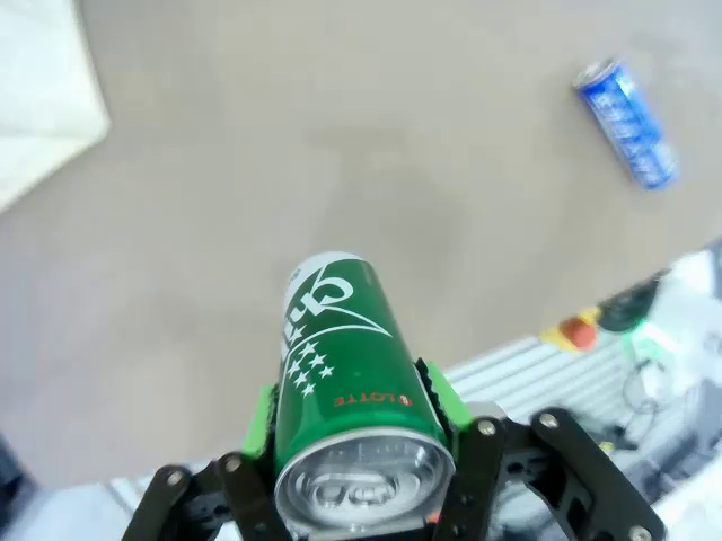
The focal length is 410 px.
<question>Work out whether pixel (566,519) or pixel (258,384) is the more distant one. Answer in JSON.</question>
<answer>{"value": "pixel (258,384)"}</answer>
<question>The green can at (344,361) or pixel (404,171): which one is nearer the camera? Answer in JSON.</question>
<answer>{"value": "green can at (344,361)"}</answer>
<question>I want to know how far pixel (209,415) is from the camera. Give it in inches. Answer in JSON.</question>
<answer>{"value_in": 15.9}</answer>
<question>Tell me if pixel (527,187) is nearer to the camera than 30 in. Answer in JSON.</question>
<answer>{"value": true}</answer>
<question>Pixel (517,366): less than 16 in from camera? Answer in JSON.</question>
<answer>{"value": false}</answer>
<question>Please estimate how far the green can at (344,361) lies from pixel (404,171). Give it in inches. Answer in JSON.</question>
<answer>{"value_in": 10.2}</answer>
